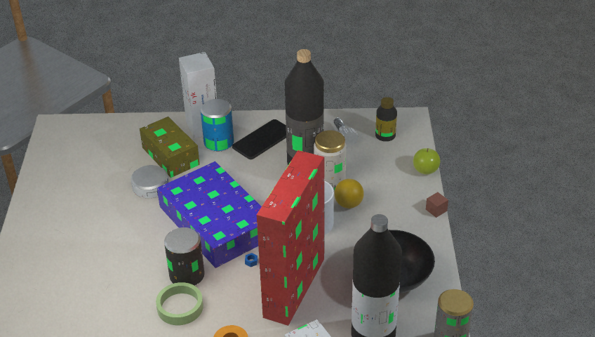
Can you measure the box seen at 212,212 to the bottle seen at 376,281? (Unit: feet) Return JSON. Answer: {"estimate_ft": 1.6}
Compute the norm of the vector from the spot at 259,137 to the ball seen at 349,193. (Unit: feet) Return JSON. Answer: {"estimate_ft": 1.1}
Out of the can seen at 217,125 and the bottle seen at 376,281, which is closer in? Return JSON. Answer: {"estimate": "bottle"}
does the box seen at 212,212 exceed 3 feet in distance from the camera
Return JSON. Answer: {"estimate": true}
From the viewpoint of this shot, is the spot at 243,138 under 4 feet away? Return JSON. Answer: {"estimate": false}
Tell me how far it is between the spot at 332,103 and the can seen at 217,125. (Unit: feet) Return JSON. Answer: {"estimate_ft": 4.4}
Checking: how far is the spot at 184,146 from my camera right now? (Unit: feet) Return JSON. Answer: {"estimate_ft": 7.4}
